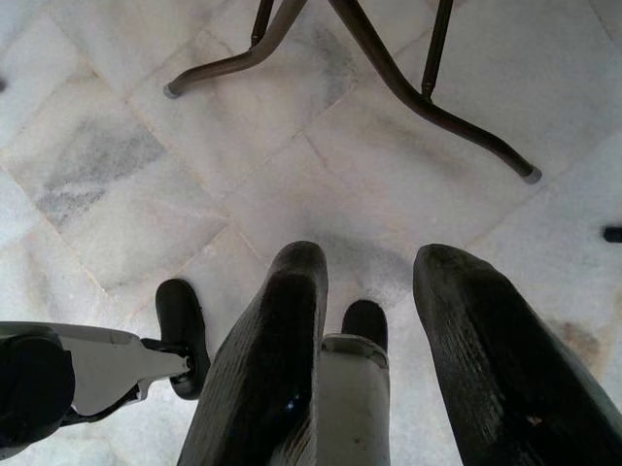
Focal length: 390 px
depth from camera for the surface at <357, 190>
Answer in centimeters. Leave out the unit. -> 65.9
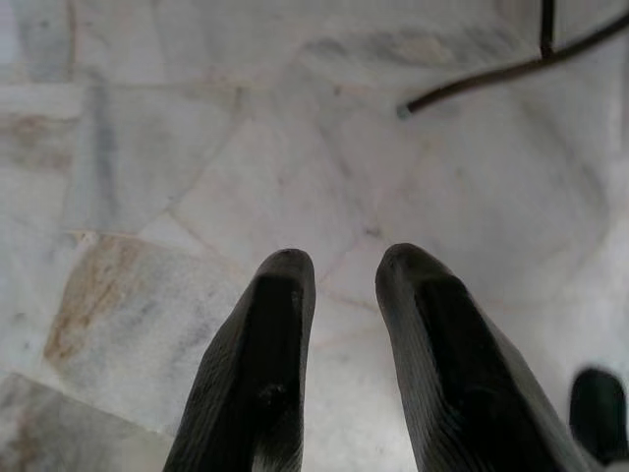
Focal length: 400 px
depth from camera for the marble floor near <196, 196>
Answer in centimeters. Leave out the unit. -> 80.0
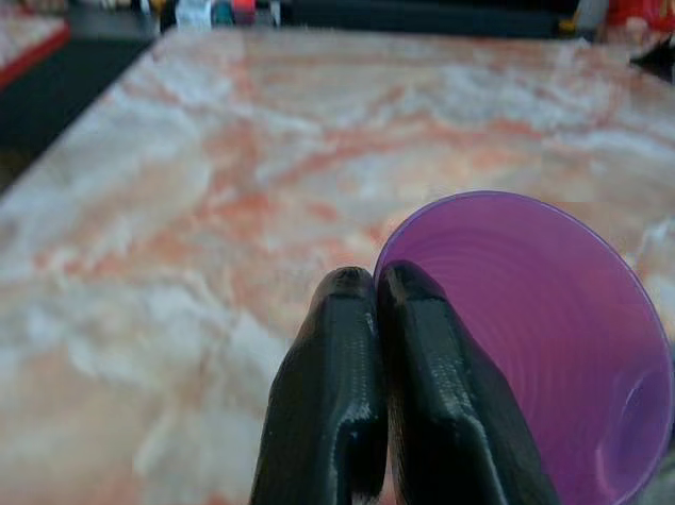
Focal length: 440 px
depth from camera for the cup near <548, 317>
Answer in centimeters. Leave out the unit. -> 13.0
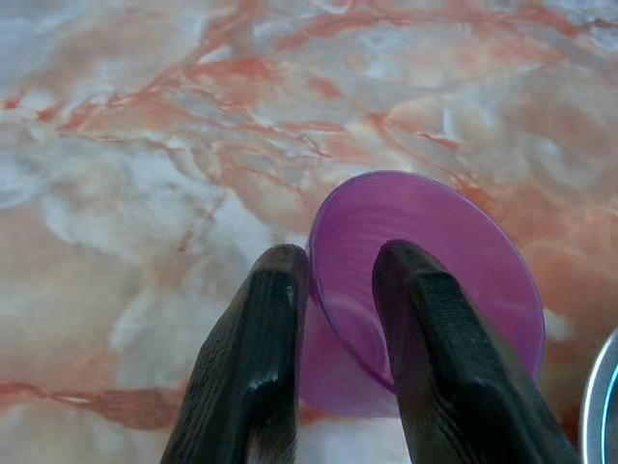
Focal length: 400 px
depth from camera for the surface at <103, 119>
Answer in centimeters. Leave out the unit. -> 24.9
